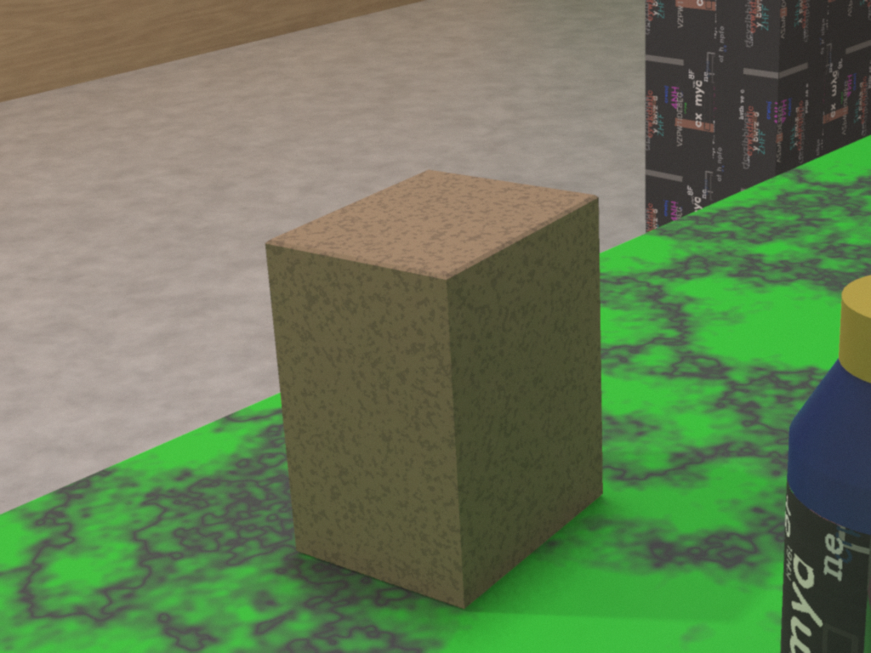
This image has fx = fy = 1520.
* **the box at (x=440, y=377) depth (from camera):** 0.35 m
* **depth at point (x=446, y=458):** 0.36 m
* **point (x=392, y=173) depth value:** 3.00 m
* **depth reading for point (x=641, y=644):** 0.36 m
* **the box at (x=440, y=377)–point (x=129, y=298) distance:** 2.13 m
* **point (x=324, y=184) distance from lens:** 2.96 m
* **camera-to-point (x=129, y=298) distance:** 2.43 m
